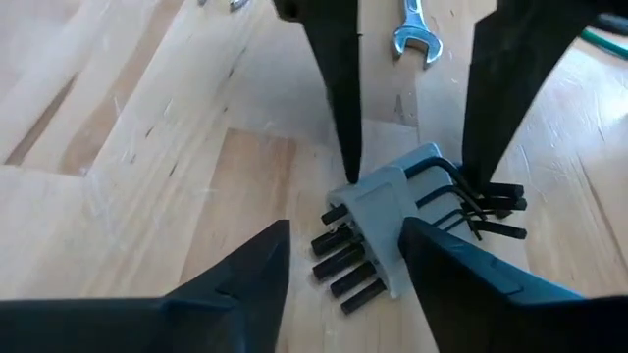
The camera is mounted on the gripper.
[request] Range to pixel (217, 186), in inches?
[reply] 4.6 in
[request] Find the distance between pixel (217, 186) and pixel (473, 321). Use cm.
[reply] 9.1 cm
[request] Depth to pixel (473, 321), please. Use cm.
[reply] 6.7 cm
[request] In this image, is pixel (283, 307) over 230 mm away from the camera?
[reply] no
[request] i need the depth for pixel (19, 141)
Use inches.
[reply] 4.4 in
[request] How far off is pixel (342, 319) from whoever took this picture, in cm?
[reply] 10.3 cm
